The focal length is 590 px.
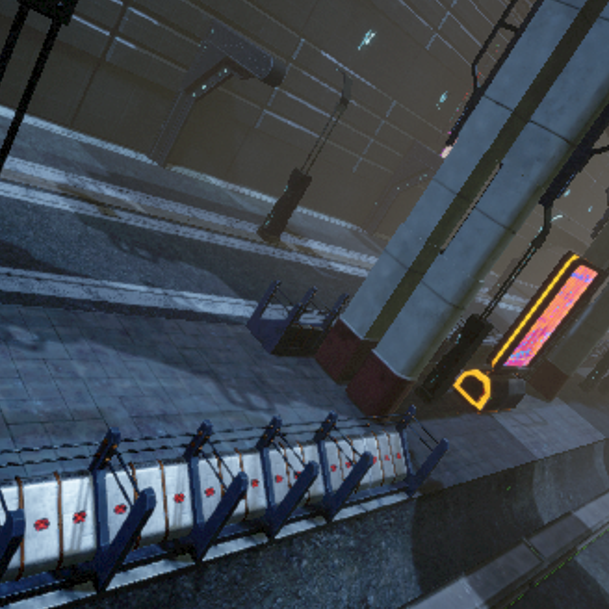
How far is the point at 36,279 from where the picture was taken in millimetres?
10444

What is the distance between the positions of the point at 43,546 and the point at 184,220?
11.8 m

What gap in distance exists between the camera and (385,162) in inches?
1075

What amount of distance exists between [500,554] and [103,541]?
26.2ft

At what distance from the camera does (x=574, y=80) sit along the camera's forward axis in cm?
994

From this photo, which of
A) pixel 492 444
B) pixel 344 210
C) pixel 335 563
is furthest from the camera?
pixel 344 210

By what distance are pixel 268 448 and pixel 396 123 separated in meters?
21.2

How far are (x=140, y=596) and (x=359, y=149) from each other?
22029 millimetres

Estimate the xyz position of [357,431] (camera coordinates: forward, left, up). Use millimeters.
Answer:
(11657, -1074, -2464)

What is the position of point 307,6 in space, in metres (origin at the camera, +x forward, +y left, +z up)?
(20.34, -0.15, 10.38)

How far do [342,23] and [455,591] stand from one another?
1923 centimetres

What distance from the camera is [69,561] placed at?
19.9 ft

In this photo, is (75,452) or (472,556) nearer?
(75,452)

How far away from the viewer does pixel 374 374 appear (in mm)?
12157

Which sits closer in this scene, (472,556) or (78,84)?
(472,556)

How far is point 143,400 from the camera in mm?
9154

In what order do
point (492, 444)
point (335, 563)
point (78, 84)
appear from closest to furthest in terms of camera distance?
point (335, 563), point (492, 444), point (78, 84)

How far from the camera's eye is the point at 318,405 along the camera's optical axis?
1174 cm

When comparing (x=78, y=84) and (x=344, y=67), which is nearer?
(x=78, y=84)

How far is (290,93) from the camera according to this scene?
22.0 metres

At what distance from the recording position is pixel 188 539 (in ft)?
23.3

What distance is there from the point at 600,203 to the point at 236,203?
3589 cm

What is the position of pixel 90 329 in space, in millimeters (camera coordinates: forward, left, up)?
(10001, 3456, -385)
